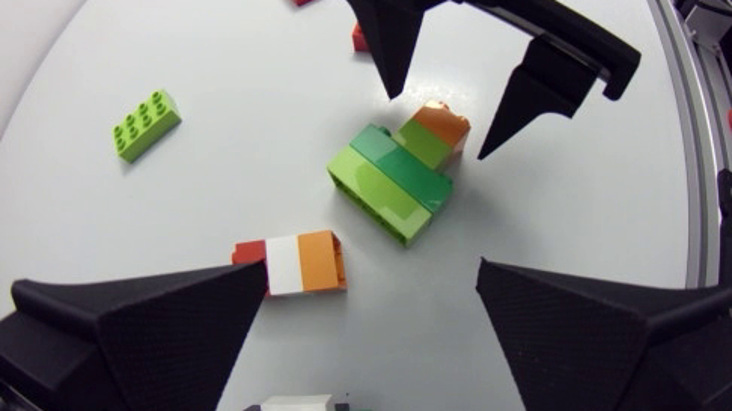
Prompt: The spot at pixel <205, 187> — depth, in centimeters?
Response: 23.3 centimeters

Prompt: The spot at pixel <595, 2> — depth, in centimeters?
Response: 25.9 centimeters

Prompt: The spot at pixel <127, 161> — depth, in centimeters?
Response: 24.9 centimeters

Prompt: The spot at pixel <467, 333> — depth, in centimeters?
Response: 18.9 centimeters

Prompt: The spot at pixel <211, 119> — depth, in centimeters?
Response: 25.0 centimeters

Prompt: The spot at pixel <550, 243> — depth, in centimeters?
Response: 19.8 centimeters

